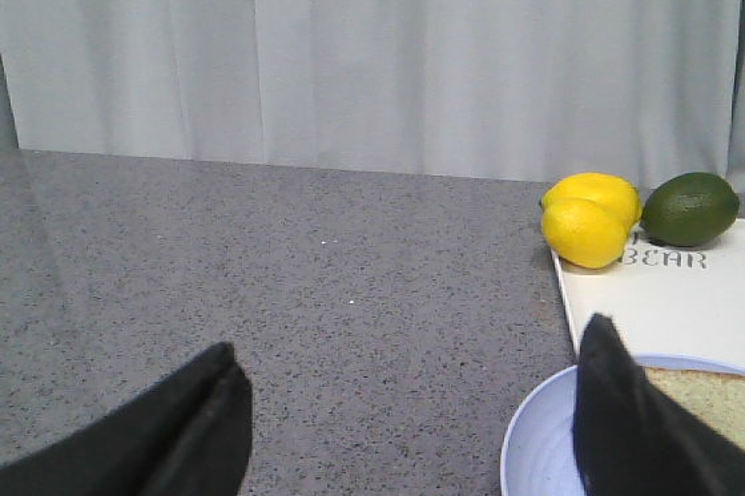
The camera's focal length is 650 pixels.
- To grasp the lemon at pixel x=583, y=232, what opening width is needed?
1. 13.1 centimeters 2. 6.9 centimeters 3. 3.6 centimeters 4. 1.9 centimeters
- 2
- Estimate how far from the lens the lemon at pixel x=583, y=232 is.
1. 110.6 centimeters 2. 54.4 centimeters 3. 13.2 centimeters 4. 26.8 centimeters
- 2
